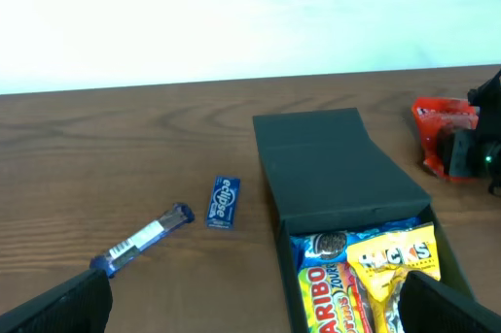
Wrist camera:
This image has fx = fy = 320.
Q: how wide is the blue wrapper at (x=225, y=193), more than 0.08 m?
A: no
